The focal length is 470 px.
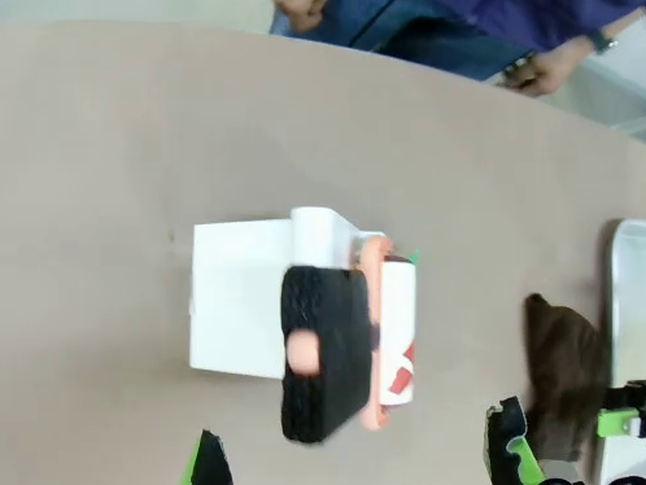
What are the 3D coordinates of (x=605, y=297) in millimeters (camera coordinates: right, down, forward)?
(332, 59, 483)

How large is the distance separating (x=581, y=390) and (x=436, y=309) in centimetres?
20.4

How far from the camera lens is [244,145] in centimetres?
36.7

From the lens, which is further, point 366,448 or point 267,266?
point 366,448

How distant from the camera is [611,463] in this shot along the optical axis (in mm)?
473

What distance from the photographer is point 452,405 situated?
42.6cm

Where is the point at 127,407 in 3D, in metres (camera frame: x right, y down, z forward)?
(-0.137, 0.115, 0.297)

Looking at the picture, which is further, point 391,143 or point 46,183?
point 391,143

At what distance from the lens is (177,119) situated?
0.341 m

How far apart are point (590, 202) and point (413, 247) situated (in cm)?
24.9

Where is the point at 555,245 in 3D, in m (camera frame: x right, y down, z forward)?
(0.249, 0.000, 0.462)

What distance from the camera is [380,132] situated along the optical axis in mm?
413

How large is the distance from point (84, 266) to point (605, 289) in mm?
531

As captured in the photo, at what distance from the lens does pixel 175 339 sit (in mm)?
320

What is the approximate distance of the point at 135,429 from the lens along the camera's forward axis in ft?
0.976

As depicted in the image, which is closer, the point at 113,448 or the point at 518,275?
the point at 113,448

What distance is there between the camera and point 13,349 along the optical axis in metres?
0.261

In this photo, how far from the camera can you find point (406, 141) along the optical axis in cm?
41.9

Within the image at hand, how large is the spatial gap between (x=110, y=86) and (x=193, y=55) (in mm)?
73

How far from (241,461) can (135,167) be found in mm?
236

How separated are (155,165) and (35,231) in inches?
3.92
